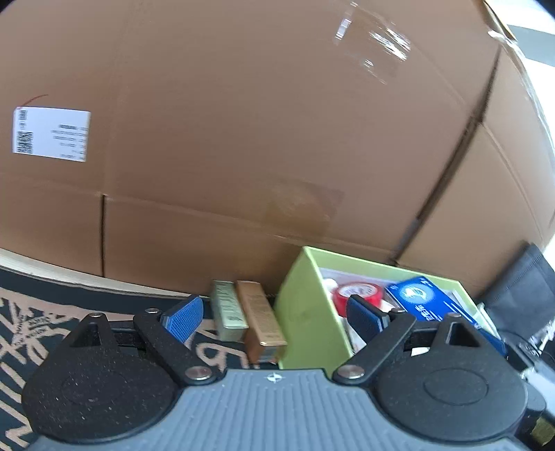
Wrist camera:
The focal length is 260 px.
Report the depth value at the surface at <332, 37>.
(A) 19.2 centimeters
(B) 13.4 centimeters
B
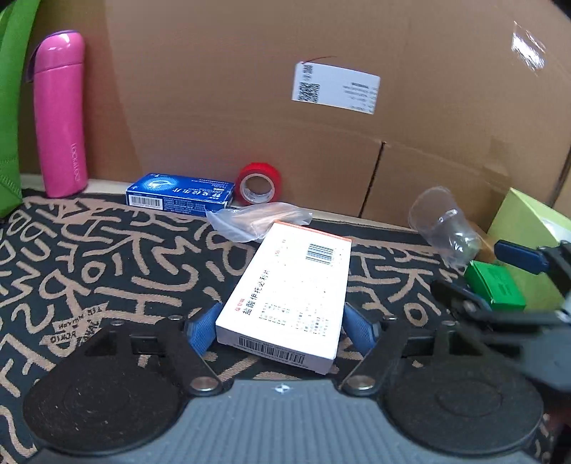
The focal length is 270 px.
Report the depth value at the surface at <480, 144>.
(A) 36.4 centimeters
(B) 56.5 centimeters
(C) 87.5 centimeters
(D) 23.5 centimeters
D
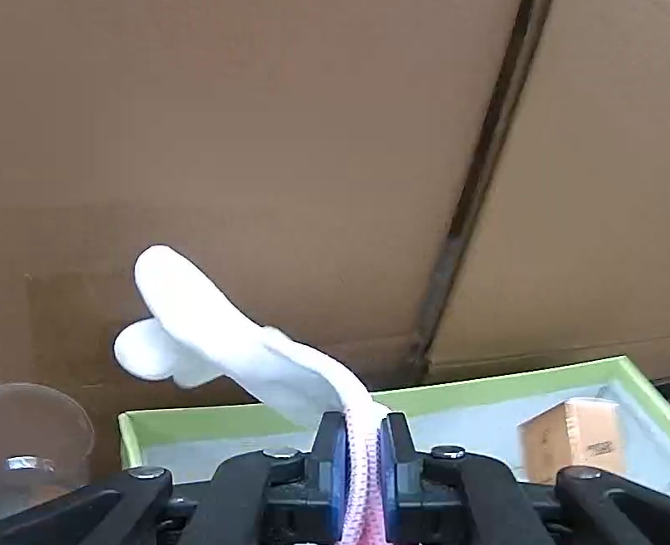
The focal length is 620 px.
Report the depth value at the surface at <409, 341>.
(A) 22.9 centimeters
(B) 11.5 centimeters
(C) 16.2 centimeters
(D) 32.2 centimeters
D
